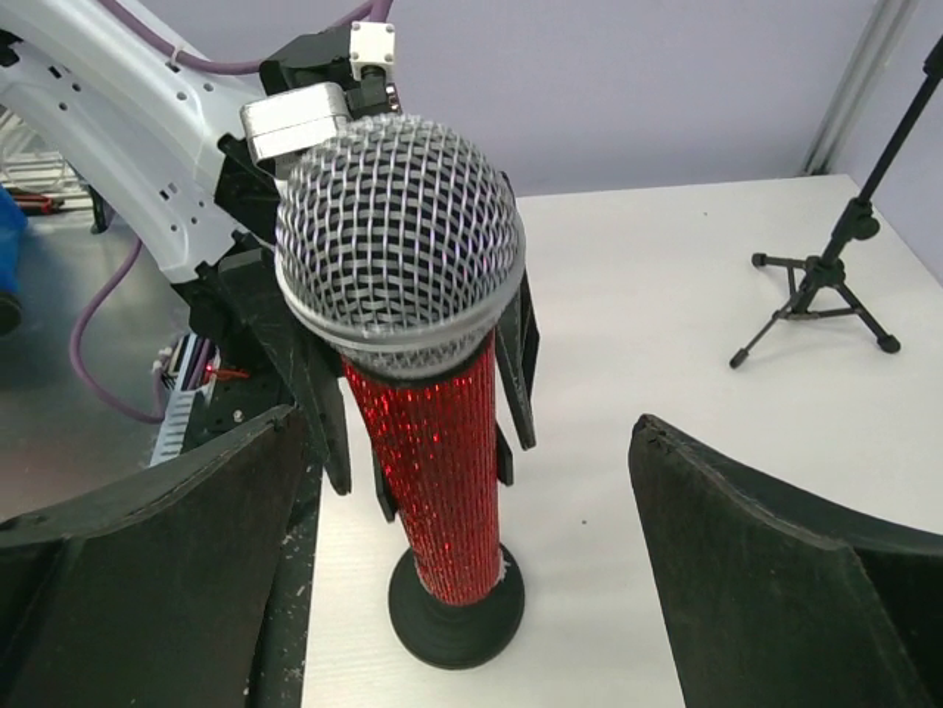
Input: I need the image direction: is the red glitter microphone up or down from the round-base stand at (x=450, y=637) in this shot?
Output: Up.
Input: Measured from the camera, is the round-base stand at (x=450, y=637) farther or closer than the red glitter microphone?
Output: Farther.
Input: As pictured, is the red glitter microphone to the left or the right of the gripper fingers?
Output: Left.
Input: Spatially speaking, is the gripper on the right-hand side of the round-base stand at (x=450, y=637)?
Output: Yes.
